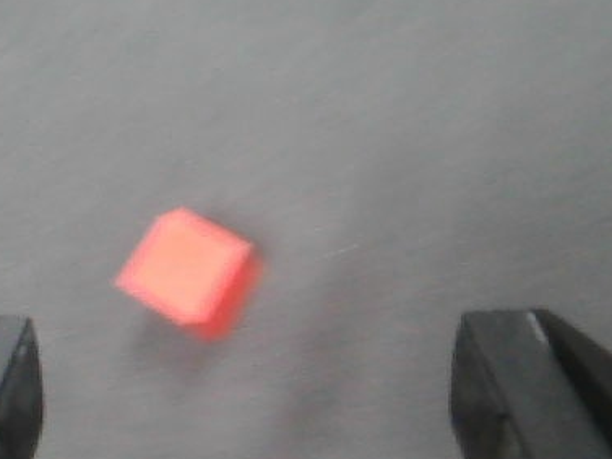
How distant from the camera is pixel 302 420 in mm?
313

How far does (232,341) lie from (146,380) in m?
0.038

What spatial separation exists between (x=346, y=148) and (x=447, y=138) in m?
0.043

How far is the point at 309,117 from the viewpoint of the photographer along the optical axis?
359 mm

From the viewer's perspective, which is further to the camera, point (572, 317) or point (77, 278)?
point (77, 278)

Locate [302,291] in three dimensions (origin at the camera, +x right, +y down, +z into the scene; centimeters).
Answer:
(-0.2, 2.5, 33.1)

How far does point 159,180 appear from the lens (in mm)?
356

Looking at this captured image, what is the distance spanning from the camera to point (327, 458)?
1.010ft

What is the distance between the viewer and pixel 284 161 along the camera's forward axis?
1.157 feet

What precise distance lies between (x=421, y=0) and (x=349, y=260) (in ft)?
0.428

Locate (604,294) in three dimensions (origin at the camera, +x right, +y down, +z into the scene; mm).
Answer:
(111, 23, 318)

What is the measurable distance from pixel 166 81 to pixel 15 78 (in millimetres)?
78

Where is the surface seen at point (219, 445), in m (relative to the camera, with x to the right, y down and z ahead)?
(-0.033, 0.081, 0.314)

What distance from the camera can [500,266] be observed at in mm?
326

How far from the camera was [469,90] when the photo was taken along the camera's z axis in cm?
35.4

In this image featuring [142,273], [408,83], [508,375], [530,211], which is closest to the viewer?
[508,375]

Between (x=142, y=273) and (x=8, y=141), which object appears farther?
(x=8, y=141)

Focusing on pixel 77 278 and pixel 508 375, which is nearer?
pixel 508 375

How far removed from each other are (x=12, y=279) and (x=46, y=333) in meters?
0.031

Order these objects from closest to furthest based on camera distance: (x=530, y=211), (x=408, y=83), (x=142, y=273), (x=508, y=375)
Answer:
(x=508, y=375), (x=142, y=273), (x=530, y=211), (x=408, y=83)

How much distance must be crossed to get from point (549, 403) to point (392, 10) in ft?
0.977

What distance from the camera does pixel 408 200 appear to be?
34.0cm

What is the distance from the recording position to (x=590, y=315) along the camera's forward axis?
0.316 meters
